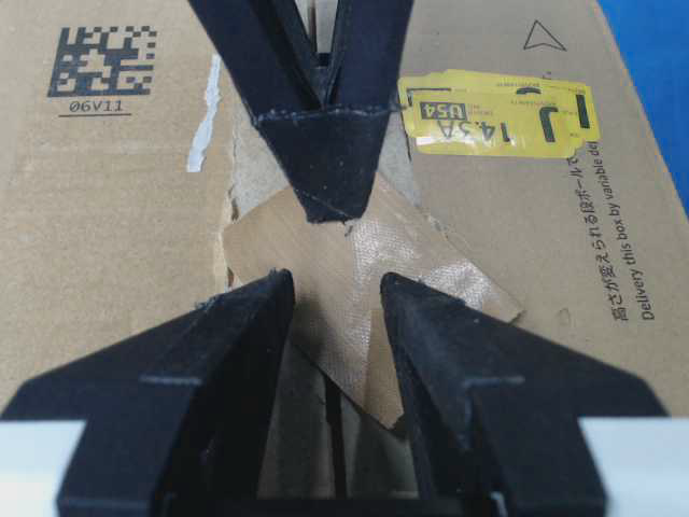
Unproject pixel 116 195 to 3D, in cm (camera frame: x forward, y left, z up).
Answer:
(18.6, 5.9, 1.9)

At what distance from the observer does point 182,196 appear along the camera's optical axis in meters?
0.186

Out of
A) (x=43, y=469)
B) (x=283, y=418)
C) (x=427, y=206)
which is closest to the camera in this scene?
(x=43, y=469)

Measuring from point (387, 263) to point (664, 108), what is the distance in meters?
0.261

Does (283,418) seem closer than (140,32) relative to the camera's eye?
Yes

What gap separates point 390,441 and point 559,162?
10.0 centimetres

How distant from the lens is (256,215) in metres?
0.178

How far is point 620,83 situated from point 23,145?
0.598 feet

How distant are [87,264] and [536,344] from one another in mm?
120

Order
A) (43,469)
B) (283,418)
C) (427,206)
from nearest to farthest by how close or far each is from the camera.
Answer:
(43,469) → (283,418) → (427,206)

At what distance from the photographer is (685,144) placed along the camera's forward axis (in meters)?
0.351

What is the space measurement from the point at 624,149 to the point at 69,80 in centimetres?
16.7

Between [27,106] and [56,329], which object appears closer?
[56,329]

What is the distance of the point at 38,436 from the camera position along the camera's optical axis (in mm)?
72

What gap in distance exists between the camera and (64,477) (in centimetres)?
6.6

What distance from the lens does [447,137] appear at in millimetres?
206

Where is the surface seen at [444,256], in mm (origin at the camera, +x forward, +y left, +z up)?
(175, -26, 3)

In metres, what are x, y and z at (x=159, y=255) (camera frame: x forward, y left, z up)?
(0.177, 0.045, 0.003)

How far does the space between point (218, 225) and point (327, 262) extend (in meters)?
0.031

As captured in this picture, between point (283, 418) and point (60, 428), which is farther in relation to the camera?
point (283, 418)

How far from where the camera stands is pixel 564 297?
0.179 meters

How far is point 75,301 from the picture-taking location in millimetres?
170

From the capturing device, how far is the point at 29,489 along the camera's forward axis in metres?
0.065
